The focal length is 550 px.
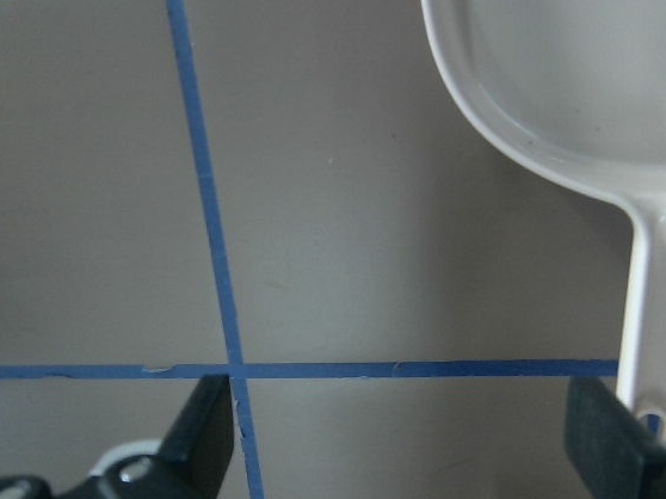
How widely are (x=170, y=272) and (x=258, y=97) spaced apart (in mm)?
112

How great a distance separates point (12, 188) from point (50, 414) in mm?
148

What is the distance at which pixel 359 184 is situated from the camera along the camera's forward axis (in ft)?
0.962

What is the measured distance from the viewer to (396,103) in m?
0.280

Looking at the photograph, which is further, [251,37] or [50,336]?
[50,336]

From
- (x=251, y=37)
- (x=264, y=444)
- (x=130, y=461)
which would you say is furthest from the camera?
(x=264, y=444)

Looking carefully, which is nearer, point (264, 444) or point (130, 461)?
point (130, 461)

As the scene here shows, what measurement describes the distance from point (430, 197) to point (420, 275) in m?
0.042

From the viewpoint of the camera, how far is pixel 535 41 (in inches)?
10.20

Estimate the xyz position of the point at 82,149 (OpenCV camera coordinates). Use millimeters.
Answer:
(-140, -56, 317)

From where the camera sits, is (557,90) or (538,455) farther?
(538,455)

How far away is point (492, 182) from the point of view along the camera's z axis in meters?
0.282

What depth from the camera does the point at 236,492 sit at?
347 mm

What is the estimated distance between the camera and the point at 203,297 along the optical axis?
12.71 inches

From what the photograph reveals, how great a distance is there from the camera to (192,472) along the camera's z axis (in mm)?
103

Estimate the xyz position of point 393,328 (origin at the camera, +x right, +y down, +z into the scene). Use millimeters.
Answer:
(34, 44, 307)

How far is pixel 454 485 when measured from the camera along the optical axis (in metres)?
0.312

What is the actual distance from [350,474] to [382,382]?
0.204 feet

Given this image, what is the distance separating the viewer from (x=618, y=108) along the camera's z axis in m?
0.262

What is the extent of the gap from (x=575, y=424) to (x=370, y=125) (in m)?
0.192

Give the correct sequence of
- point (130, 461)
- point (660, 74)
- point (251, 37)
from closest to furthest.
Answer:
point (130, 461) → point (660, 74) → point (251, 37)

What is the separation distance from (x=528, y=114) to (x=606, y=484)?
0.199m

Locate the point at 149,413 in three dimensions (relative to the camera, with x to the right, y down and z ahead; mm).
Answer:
(-115, 103, 350)
